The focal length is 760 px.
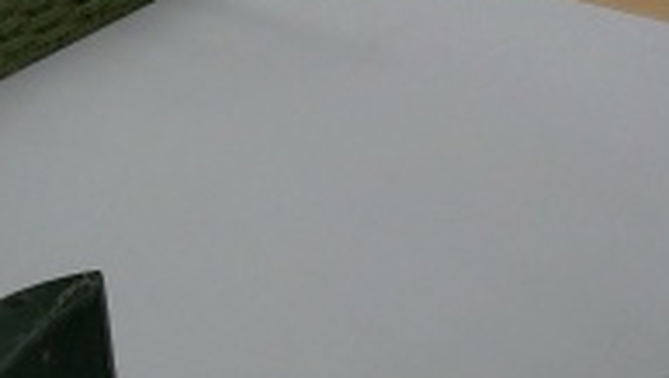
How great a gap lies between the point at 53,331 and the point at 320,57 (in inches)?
14.55

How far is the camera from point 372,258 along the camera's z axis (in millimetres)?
303

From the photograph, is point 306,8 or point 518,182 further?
point 306,8

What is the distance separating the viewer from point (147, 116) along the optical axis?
415mm

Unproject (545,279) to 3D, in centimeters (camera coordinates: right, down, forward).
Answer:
(8.0, 3.4, 27.9)

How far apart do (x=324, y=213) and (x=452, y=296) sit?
7.5 centimetres

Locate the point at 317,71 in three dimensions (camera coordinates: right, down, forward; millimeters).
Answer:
(-8, -64, 425)

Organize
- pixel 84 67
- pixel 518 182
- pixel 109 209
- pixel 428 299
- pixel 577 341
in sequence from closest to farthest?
1. pixel 577 341
2. pixel 428 299
3. pixel 518 182
4. pixel 109 209
5. pixel 84 67

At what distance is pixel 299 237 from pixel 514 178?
3.82 inches

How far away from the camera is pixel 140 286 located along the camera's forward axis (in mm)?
312

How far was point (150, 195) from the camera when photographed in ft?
1.179

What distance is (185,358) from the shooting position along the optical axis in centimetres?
27.7

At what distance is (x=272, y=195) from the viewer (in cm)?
34.5

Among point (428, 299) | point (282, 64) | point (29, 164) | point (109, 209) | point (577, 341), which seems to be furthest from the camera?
point (282, 64)

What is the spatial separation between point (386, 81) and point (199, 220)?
13.1 centimetres

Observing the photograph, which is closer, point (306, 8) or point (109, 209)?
point (109, 209)

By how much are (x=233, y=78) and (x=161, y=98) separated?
0.041 metres

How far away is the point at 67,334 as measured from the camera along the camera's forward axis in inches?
3.16

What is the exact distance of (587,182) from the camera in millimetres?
318

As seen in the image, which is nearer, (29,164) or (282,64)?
(29,164)

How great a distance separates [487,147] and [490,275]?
8.2 centimetres

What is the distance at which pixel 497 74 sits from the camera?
1.298 ft

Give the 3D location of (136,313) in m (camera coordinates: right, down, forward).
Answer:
(-0.077, 0.050, 0.300)
